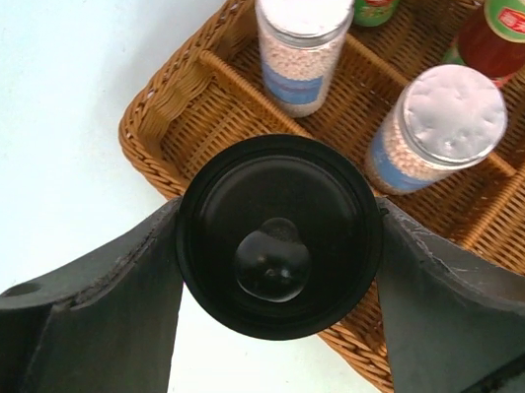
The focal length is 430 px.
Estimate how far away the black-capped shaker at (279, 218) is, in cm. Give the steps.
Actual span ≈ 6.1 cm
Edges: (279, 135), (279, 339)
Apparent span = 339 - 135 = 204 px
Depth = focal length * actual span / apparent span = 430 * 6.1 / 204 = 12.9 cm
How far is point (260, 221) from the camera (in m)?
0.125
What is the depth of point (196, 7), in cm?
42.8
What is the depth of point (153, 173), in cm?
32.9
